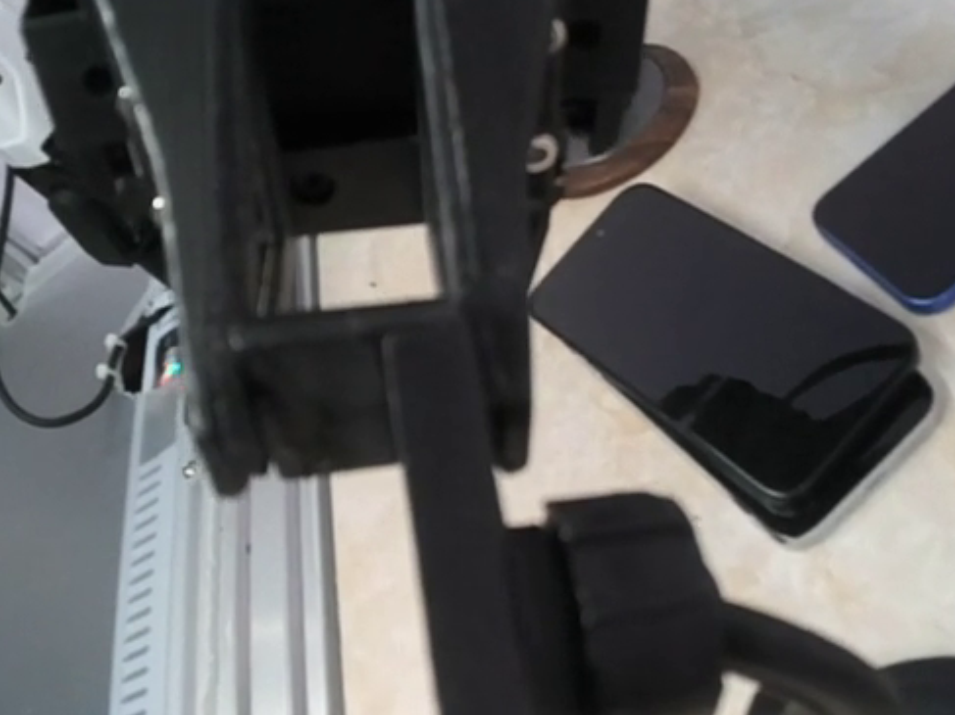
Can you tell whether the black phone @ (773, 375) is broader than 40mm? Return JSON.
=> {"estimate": true}
